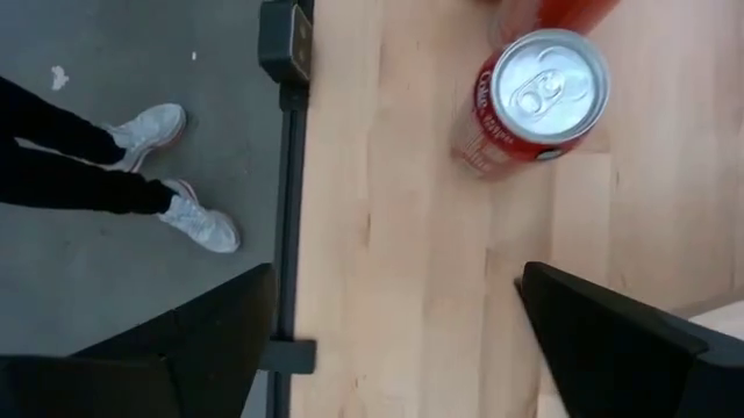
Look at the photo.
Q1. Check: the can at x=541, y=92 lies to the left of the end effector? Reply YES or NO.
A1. NO

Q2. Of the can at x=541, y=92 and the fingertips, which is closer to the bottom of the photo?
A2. the fingertips

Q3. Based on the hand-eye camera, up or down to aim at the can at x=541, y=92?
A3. up

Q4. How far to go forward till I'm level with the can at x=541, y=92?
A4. 3.5 in

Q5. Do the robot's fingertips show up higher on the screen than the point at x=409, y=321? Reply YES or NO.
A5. YES

